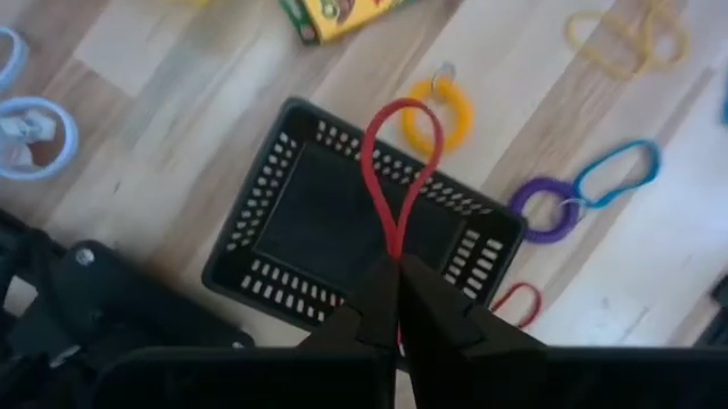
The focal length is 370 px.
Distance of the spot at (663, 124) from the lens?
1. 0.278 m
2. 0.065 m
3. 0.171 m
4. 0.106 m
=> 1
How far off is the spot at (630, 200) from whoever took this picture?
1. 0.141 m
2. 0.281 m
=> 2
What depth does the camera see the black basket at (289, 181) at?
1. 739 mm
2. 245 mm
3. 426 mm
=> 2
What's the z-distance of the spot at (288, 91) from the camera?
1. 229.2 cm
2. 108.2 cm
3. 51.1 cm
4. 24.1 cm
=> 4
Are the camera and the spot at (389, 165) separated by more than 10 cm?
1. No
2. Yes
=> 2
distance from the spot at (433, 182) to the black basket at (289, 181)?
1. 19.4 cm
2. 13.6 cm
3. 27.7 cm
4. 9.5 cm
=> 4
